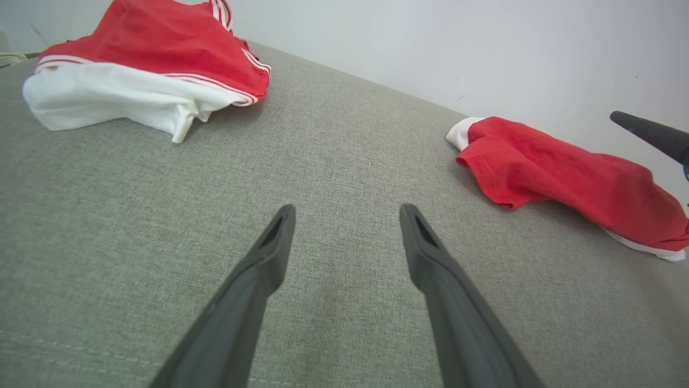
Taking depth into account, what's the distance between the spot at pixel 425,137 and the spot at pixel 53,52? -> 0.331 metres.
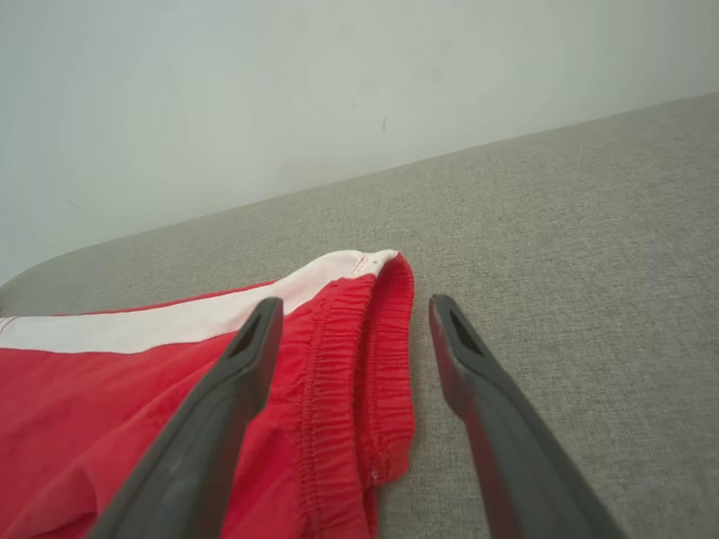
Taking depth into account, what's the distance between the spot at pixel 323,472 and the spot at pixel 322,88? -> 0.467 metres.
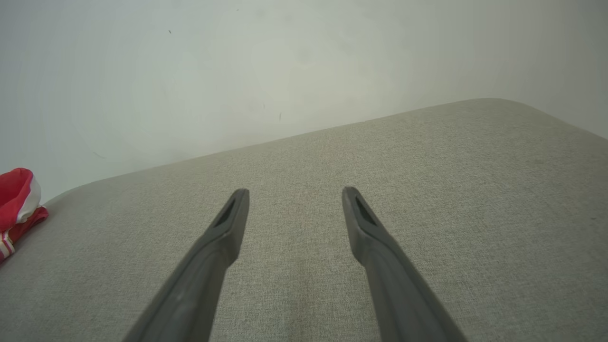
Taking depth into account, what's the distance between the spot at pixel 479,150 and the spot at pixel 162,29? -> 0.626 metres.
